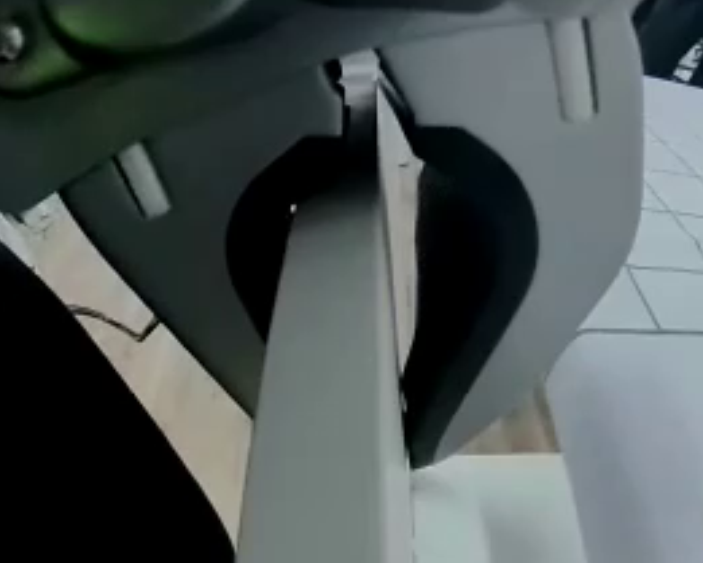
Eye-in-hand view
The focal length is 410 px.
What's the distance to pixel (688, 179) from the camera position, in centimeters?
30.2
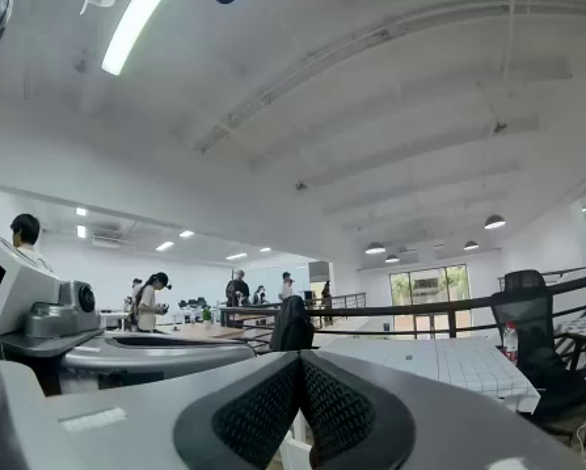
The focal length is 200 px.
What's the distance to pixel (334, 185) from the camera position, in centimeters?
413.1
